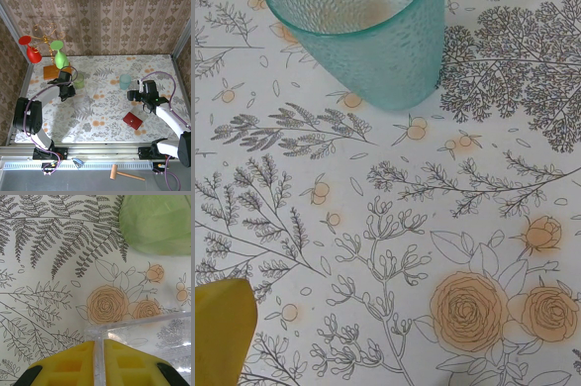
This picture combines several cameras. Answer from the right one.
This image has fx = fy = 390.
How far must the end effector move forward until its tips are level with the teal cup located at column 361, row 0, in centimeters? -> 16.7 cm
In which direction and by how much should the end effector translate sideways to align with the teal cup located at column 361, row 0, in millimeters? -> 38 mm to the left
